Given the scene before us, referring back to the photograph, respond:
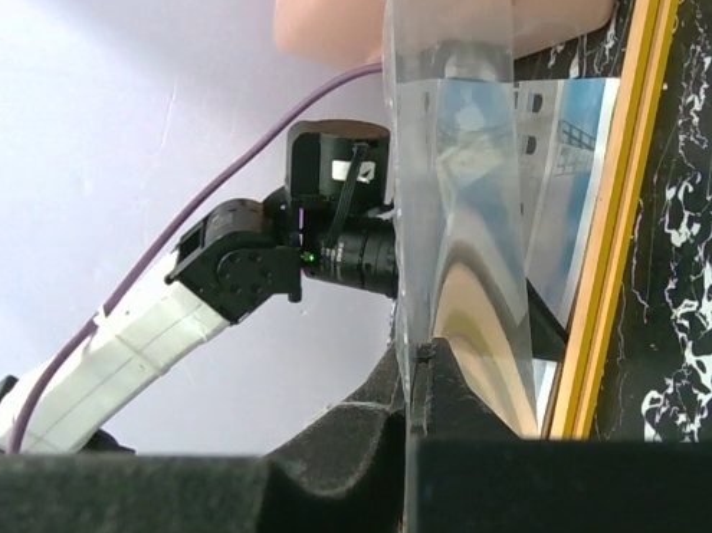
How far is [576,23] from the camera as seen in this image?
1.492 ft

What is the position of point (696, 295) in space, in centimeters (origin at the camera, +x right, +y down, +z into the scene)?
(20.1, 1.7, 34.3)

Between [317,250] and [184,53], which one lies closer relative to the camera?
[317,250]

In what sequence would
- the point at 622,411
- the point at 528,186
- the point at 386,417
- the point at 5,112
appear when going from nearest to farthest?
the point at 386,417
the point at 622,411
the point at 528,186
the point at 5,112

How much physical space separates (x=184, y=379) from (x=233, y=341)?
0.081 metres

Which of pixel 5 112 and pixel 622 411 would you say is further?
pixel 5 112

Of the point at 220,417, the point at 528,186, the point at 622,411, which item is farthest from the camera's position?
the point at 220,417

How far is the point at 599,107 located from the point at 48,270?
2.280 ft

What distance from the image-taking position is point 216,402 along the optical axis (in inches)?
35.26

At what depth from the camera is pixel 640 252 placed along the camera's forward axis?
0.396 metres

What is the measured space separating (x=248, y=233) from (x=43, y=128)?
50.0 cm

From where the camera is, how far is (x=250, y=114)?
2.857ft

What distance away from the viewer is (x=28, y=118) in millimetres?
815

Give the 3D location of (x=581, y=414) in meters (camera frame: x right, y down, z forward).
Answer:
(0.162, 0.107, 0.428)

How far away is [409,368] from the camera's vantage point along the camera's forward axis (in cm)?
11.7

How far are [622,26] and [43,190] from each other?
69.8cm

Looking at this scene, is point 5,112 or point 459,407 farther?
point 5,112

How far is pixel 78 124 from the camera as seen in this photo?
828 millimetres

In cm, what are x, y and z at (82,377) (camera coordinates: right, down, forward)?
(-19.3, 8.0, 47.9)

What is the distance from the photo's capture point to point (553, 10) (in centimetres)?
43.7

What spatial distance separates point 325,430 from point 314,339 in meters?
0.831

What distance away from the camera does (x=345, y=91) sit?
35.05 inches

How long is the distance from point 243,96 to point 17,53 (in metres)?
0.258
